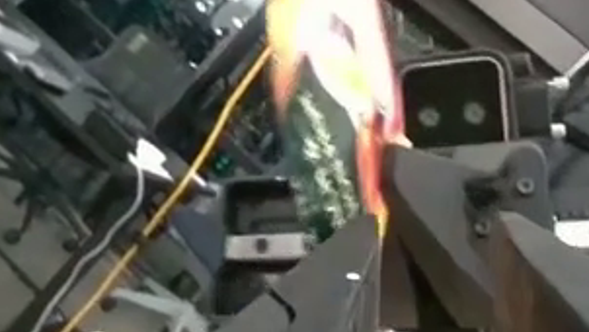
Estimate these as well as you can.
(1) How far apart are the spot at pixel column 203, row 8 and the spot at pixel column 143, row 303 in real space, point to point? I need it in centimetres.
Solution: 153.7 cm
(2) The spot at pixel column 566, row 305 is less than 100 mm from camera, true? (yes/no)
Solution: yes
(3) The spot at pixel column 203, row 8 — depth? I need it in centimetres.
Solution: 340.4 cm
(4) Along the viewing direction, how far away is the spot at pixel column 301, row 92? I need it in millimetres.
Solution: 113 mm
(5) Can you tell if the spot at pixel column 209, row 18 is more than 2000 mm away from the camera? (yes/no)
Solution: yes
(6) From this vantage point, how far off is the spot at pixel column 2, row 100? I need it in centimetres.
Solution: 350.2 cm
